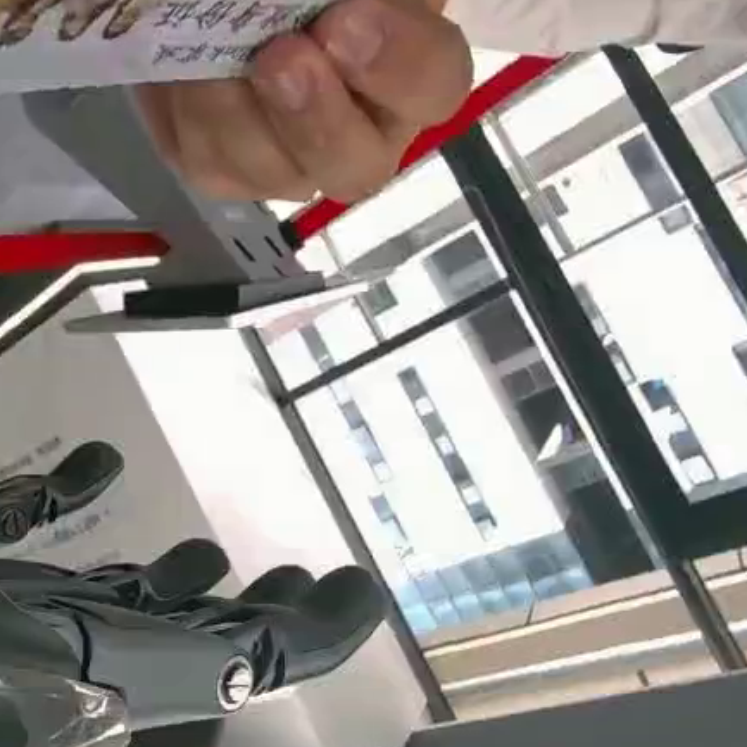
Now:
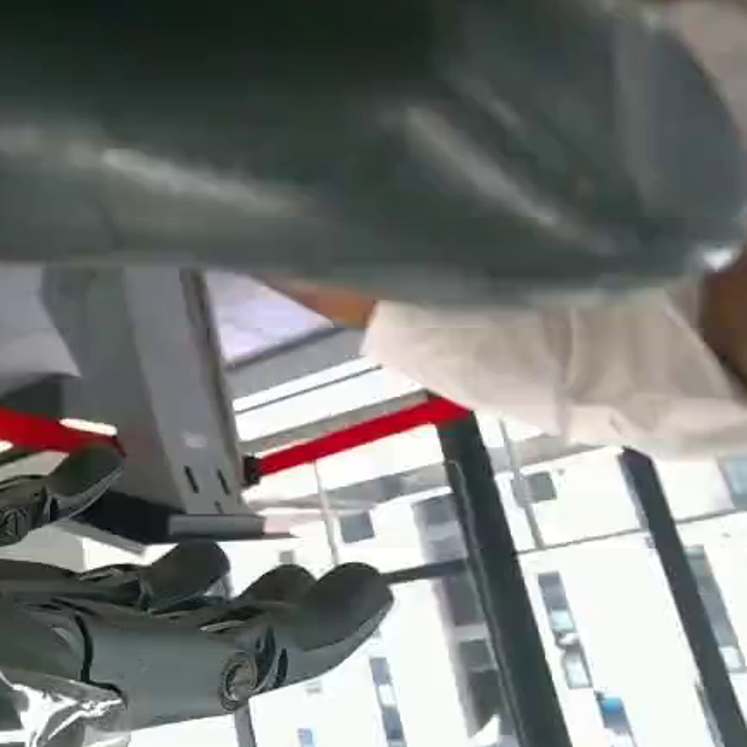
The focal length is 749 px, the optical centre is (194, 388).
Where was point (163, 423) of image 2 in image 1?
[199, 204]
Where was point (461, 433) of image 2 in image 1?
[471, 161]
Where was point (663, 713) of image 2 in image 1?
[709, 383]
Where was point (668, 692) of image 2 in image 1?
[714, 362]
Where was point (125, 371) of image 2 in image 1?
[137, 169]
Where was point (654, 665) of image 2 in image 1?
[696, 339]
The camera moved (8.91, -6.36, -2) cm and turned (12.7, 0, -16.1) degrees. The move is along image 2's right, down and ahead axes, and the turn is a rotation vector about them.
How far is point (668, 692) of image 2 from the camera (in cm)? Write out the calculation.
Same point in image 1: (714, 362)
Lens distortion: small
With the camera's turn undone = (714, 362) rotated by (-12.7, 0, 16.1) degrees = (697, 680)
Disparity in x = 697 - 668 = 29 px
Pixels from centre = 697 - 194 = 503 px
Depth = (focal length × move right - pixels from centre × move ahead) / disparity = (749 × 8.91 - 503 × (-2)) / 29 = (6673.59 - (-1006)) / 29 = 7679.59 / 29 = 264.8 cm
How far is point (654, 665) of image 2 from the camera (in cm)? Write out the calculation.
Same point in image 1: (696, 339)
Lens distortion: small
With the camera's turn undone = (696, 339) rotated by (-12.7, 0, 16.1) degrees = (682, 651)
Disparity in x = 682 - 654 = 28 px
Pixels from centre = 682 - 194 = 488 px
Depth = (focal length × move right - pixels from centre × move ahead) / disparity = (749 × 8.91 - 488 × (-2)) / 28 = (6673.59 - (-976)) / 28 = 7649.59 / 28 = 273.2 cm
